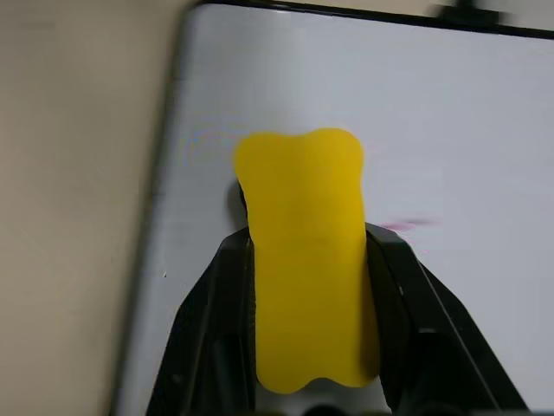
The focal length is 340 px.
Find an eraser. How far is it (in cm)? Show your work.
Location: (305, 250)
Edges: (296, 134), (316, 377)
Span in the image = √((316 - 296)² + (377 - 134)²) = 244 px
Actual span ≈ 6.1 cm
Depth = focal length · actual span / span in the image = 340 · 6.1 / 244 = 8.5 cm
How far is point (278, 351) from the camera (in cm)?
7.8
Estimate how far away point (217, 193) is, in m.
0.118
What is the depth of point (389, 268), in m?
0.073
